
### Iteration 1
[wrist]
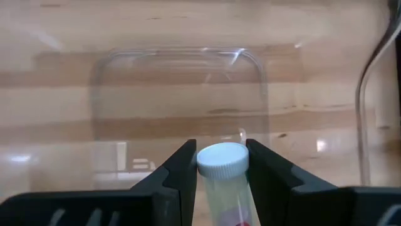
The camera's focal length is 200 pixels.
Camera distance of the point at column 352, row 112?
~192 millimeters
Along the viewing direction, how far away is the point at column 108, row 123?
~164 millimeters
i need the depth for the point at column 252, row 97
~181 millimeters

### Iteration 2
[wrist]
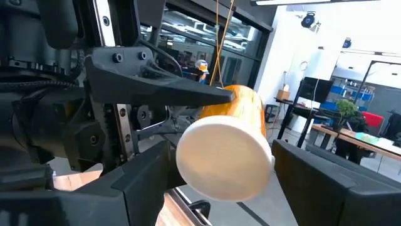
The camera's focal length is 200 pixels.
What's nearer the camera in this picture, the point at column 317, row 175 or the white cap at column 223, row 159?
The point at column 317, row 175
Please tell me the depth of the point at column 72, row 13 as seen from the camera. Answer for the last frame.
~134 millimeters

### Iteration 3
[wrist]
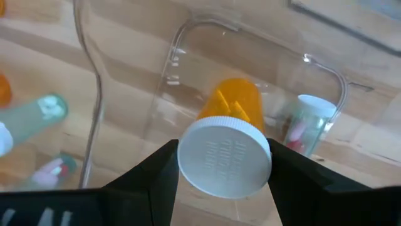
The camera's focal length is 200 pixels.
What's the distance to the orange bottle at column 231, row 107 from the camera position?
~102 millimeters
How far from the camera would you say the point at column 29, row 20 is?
~151 millimeters
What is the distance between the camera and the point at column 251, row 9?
~145 millimeters
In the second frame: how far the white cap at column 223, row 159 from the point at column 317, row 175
~39 millimeters

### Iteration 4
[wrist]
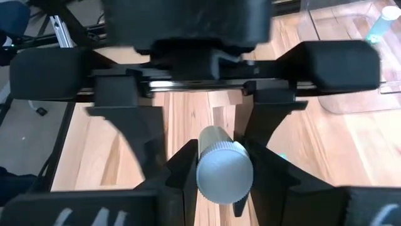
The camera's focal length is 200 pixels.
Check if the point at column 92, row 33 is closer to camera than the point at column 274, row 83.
No
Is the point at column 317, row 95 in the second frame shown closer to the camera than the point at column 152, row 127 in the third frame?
No

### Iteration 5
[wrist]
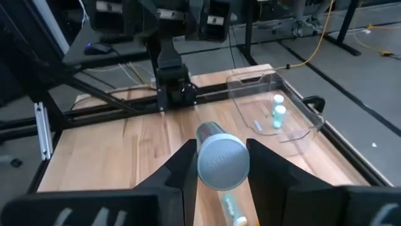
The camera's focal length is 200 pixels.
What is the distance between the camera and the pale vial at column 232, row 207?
~408 millimeters
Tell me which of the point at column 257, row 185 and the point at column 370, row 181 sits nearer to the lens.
The point at column 257, row 185

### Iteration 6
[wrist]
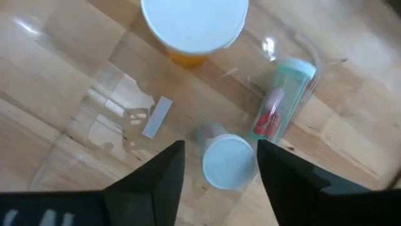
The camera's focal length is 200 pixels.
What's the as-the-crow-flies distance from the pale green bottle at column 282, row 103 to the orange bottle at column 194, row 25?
~110 millimeters
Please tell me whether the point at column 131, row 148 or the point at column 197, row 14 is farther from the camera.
The point at column 131, row 148
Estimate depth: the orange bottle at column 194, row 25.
~82 millimeters
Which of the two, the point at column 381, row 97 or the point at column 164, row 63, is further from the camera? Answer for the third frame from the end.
The point at column 381, row 97
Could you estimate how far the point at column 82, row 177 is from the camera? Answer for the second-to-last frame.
~481 millimeters
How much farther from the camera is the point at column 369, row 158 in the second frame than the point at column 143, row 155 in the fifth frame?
2409 millimeters
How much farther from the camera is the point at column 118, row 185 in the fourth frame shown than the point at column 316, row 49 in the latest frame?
193 millimeters
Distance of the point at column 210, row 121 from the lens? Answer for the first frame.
~175 millimeters
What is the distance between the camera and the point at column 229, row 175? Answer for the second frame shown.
~95 millimeters
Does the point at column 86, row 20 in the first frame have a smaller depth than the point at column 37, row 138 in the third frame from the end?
Yes
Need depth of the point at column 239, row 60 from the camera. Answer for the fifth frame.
~2666 millimeters
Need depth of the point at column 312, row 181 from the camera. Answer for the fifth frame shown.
~62 millimeters
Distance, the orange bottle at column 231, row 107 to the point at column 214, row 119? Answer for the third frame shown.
~20 millimeters
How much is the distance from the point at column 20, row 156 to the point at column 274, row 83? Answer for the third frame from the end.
~1881 millimeters
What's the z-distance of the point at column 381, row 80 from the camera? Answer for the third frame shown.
~162 millimeters
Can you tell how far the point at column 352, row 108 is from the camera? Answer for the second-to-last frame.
~1847 millimeters
